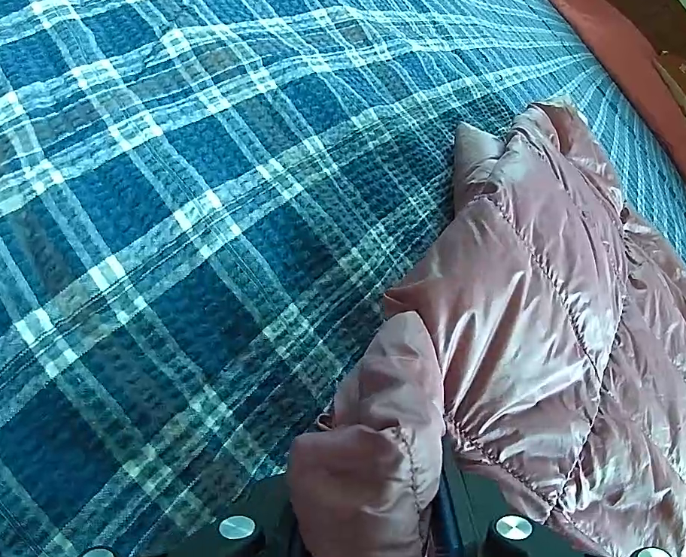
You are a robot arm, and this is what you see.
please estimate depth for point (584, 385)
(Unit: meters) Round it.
About 0.15 meters.
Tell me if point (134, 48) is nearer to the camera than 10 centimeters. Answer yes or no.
No.
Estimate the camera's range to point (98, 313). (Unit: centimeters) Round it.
It's about 10 centimeters away.
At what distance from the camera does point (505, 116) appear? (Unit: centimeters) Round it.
30 centimeters.
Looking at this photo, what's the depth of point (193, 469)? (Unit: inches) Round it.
Close to 4 inches.
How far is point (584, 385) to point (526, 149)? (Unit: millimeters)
Roughly 113 millimeters.
